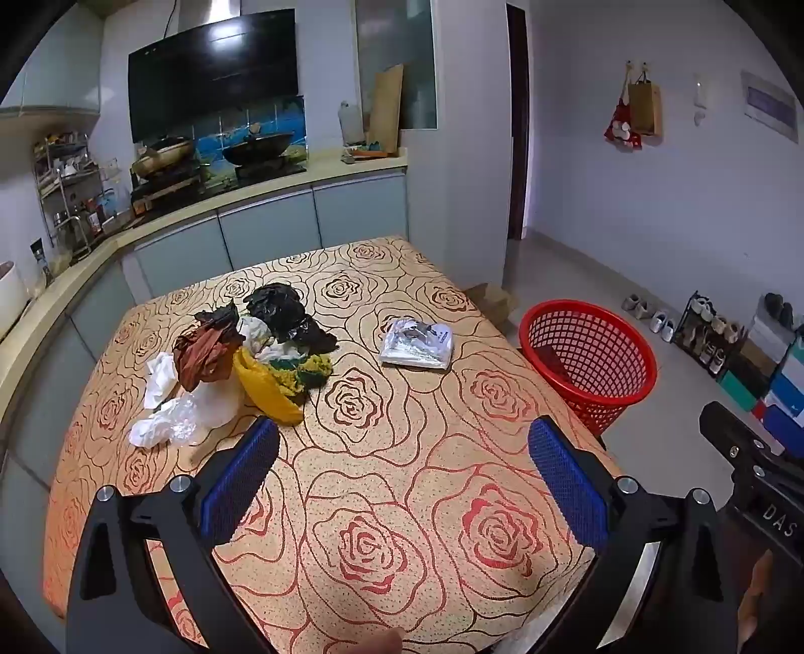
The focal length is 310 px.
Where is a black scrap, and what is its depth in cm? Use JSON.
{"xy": [277, 305], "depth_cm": 33.0}
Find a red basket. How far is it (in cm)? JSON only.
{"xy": [590, 355], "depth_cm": 44.3}
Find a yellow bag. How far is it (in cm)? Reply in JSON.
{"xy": [255, 376], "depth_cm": 23.1}
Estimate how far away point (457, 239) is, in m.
1.10
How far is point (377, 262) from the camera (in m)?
0.55
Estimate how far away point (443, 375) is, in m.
0.32
